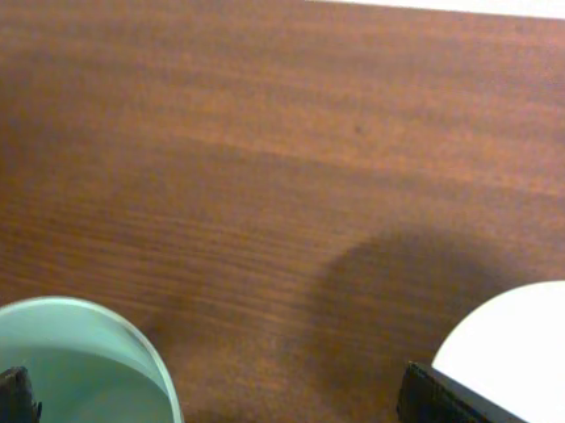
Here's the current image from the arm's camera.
Projected onto the approach axis, the distance from the fingertips to the mint-green bowl at pixel (111, 422) comes to 6 centimeters.
For the TCP to aim directly at the mint-green bowl at pixel (111, 422), the required in-plane correction is 5 centimeters to the left and 9 centimeters down.
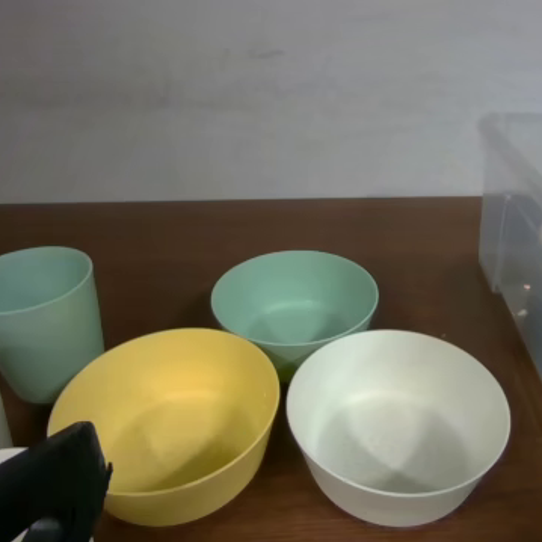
Projected onto the approach axis, the distance from the fingertips to the white bowl at pixel (397, 409) comes to 18 centimeters.
